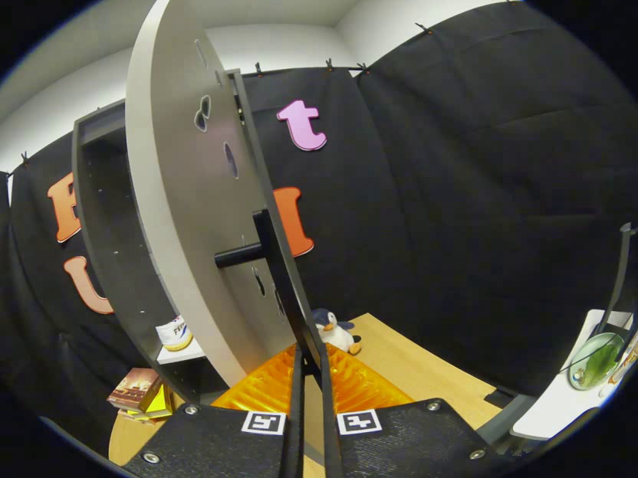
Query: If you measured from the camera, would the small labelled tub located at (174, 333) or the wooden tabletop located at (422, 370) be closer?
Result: small labelled tub
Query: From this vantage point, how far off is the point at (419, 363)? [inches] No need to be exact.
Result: 24
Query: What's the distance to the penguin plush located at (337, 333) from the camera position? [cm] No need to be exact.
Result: 73
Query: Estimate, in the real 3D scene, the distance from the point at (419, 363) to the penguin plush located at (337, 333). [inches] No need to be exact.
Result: 11
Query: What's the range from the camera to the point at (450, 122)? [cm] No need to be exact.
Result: 69
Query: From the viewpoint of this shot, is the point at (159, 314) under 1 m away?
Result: yes
